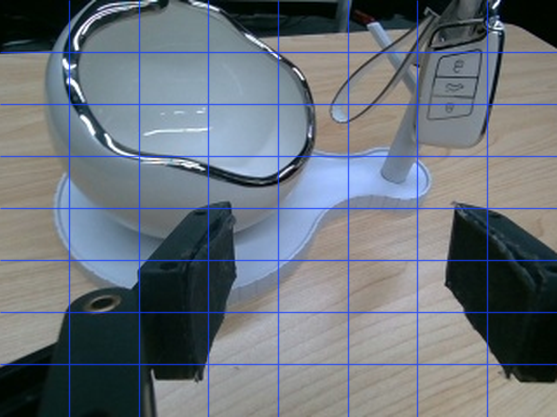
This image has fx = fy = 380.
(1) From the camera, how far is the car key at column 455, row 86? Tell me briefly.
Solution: Its depth is about 0.192 m.
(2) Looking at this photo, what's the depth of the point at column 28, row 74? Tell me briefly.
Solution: Close to 0.351 m.
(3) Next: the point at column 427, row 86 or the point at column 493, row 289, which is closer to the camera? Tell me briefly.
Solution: The point at column 493, row 289, I think.
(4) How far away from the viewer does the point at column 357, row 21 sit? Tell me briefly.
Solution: It's about 2.131 m away.
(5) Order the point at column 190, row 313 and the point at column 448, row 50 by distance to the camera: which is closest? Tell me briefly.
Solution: The point at column 190, row 313 is the nearer one.
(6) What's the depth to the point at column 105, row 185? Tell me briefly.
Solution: Depth: 0.170 m.
